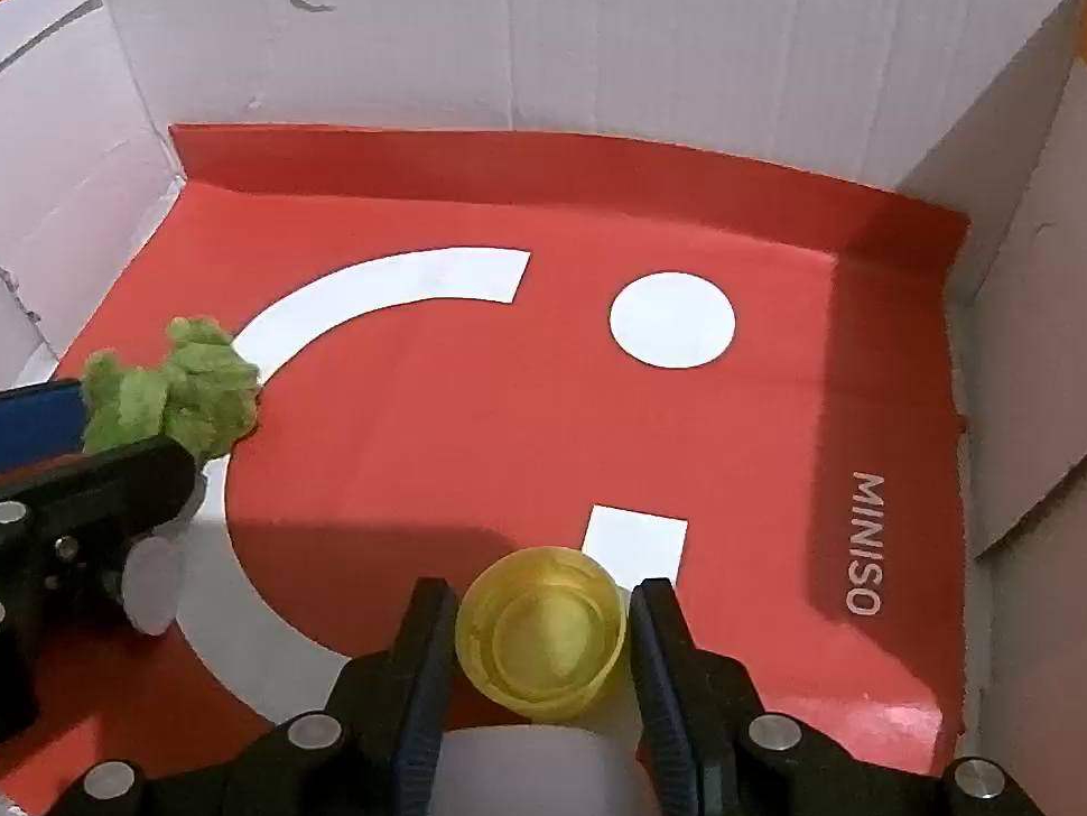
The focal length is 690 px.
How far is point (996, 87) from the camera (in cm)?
11.4
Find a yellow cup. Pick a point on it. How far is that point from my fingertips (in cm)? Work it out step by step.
Where the fingertips would meet: pixel (538, 642), depth ≈ 12.9 cm
Yellow cup: pixel (540, 627), depth ≈ 11.5 cm
Ahead = object depth − fingertip depth = 11.5 − 12.9 = -1.4 cm
Right of the fingertips ≈ 0.0 cm
Down from the fingertips ≈ -0.7 cm
Total distance = √(ahead² + right² + down²) = √((-1.4)² + 0.0² + (-0.7)²) = 1.6 cm
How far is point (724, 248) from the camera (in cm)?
17.4
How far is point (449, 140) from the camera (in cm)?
17.7
